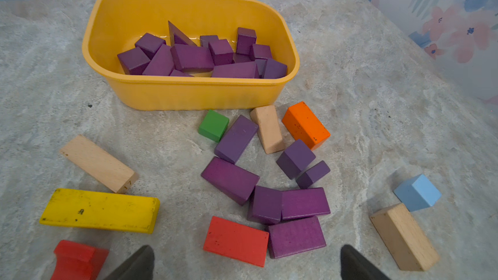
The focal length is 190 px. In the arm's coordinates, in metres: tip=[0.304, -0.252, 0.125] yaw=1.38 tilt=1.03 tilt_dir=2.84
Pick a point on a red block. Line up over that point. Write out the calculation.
Red block: pixel (235, 240)
Where the gripper would land: (228, 259)
Error right in the image ≈ 0.006 m
Error up in the image ≈ 0.015 m
Image right, in the arm's axes = (cos(yaw), sin(yaw)) = (cos(1.38), sin(1.38)) = (0.190, 0.982)
Image up, in the arm's axes = (-sin(yaw), cos(yaw)) = (-0.982, 0.190)
Move = error right × image right + error up × image up = 0.006 × (0.190, 0.982) + 0.015 × (-0.982, 0.190) = (-0.014, 0.009) m
New position = tip + move = (0.304, -0.252) + (-0.014, 0.009) = (0.290, -0.243) m
Length of the move = √((-0.014)² + 0.009²) = 0.017 m
Lined up to begin with (within 0.02 m)? 0.017 < 0.02, so yes
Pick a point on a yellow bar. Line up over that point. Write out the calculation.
Yellow bar: pixel (99, 210)
Where the gripper would land: (228, 259)
Error right in the image ≈ -0.119 m
Error up in the image ≈ 0.037 m
Image right, in the arm's axes = (cos(yaw), sin(yaw)) = (cos(1.38), sin(1.38)) = (0.190, 0.982)
Image up, in the arm's axes = (-sin(yaw), cos(yaw)) = (-0.982, 0.190)
Move = error right × image right + error up × image up = -0.119 × (0.190, 0.982) + 0.037 × (-0.982, 0.190) = (-0.059, -0.110) m
New position = tip + move = (0.304, -0.252) + (-0.059, -0.110) = (0.245, -0.362) m
Length of the move = √((-0.059)² + (-0.110)²) = 0.125 m
Lined up to begin with (within 0.02 m)? 0.125 ≥ 0.02, so no
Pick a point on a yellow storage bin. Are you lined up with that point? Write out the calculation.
Yellow storage bin: pixel (185, 94)
Where the gripper would land: (228, 259)
Error right in the image ≈ -0.060 m
Error up in the image ≈ 0.153 m
Image right, in the arm's axes = (cos(yaw), sin(yaw)) = (cos(1.38), sin(1.38)) = (0.190, 0.982)
Image up, in the arm's axes = (-sin(yaw), cos(yaw)) = (-0.982, 0.190)
Move = error right × image right + error up × image up = -0.060 × (0.190, 0.982) + 0.153 × (-0.982, 0.190) = (-0.162, -0.030) m
New position = tip + move = (0.304, -0.252) + (-0.162, -0.030) = (0.142, -0.282) m
Length of the move = √((-0.162)² + (-0.030)²) = 0.165 m
Lined up (within 0.02 m)? 0.165 ≥ 0.02, so no
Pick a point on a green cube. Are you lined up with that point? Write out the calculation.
Green cube: pixel (213, 125)
Where the gripper would land: (228, 259)
Error right in the image ≈ -0.025 m
Error up in the image ≈ 0.136 m
Image right, in the arm's axes = (cos(yaw), sin(yaw)) = (cos(1.38), sin(1.38)) = (0.190, 0.982)
Image up, in the arm's axes = (-sin(yaw), cos(yaw)) = (-0.982, 0.190)
Move = error right × image right + error up × image up = -0.025 × (0.190, 0.982) + 0.136 × (-0.982, 0.190) = (-0.138, 0.001) m
New position = tip + move = (0.304, -0.252) + (-0.138, 0.001) = (0.166, -0.251) m
Length of the move = √((-0.138)² + 0.001²) = 0.138 m
Lined up (within 0.02 m)? 0.138 ≥ 0.02, so no
